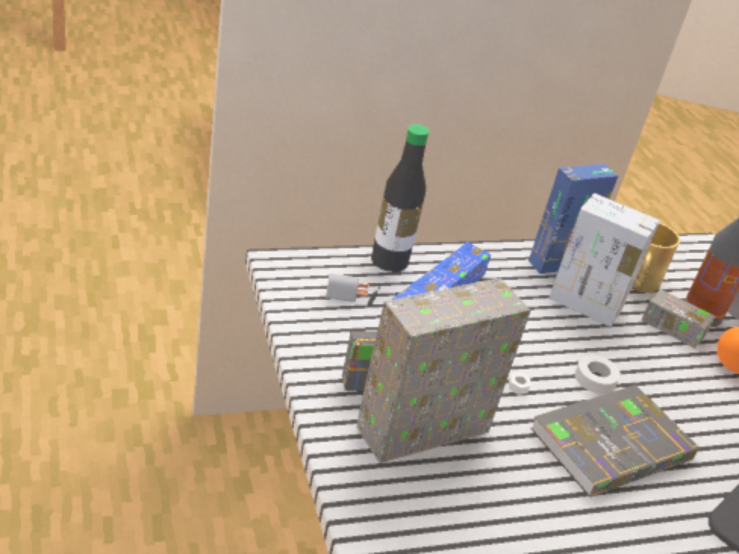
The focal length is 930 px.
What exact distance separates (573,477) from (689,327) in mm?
365

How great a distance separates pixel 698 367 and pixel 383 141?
2.229 ft

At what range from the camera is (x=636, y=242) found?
1.327 meters

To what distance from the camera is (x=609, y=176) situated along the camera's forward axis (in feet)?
4.646

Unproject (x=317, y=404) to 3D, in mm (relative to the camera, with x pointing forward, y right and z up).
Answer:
(1182, -66, -162)

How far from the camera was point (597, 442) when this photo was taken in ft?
3.879

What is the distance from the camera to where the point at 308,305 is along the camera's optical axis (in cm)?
133.8

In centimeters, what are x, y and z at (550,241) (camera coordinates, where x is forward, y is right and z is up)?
(145.6, 27.7, 5.5)

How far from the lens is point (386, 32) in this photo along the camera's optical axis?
5.199 feet

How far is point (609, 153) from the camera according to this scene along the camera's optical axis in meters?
1.891

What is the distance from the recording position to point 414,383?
41.54 inches

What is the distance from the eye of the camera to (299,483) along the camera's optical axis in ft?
6.343

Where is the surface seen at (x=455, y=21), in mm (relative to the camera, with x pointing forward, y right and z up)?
(1609, 146, 437)

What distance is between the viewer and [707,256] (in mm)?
1413

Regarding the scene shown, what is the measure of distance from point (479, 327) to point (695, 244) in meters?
0.745
